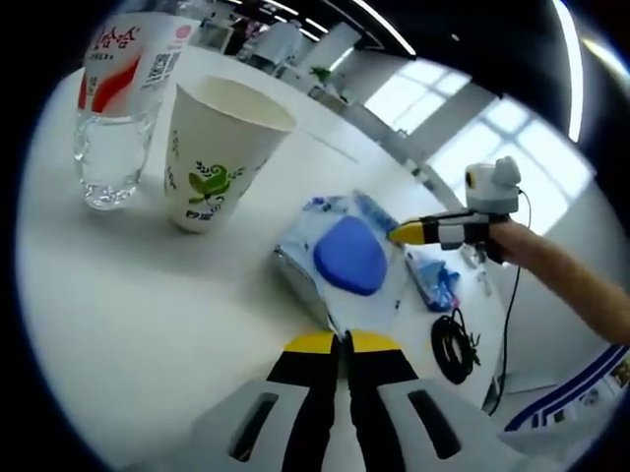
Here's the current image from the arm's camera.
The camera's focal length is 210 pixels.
### camera to the paper cup at pixel <219, 152> distance pls
(Unit: cm)
About 7.3 cm

### Of the smaller packet at pixel <433, 280> and the spot at pixel <483, 191>, which sits deeper in the scene?
The smaller packet at pixel <433, 280>

### If you measured from the camera, how much farther would the spot at pixel <471, 220> be than the spot at pixel <248, 311>? (Unit: cm)
About 11.0 cm

### Tell me if the spot at pixel <316, 163> is farther away than the spot at pixel <271, 273>.
Yes

### please estimate depth for the spot at pixel <231, 140>
(Unit: cm)
About 7.1 cm

### Is the camera more than 10 cm away from the spot at pixel <192, 135>?
No

